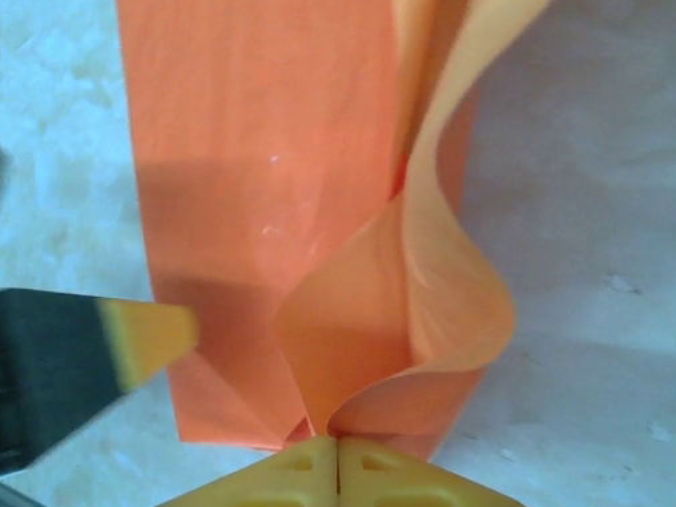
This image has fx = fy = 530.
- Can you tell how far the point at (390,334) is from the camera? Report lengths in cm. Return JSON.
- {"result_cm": 21.4}
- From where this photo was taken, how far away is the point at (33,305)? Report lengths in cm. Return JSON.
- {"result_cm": 17.7}
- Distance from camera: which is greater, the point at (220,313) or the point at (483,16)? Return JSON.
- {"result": "point at (220,313)"}
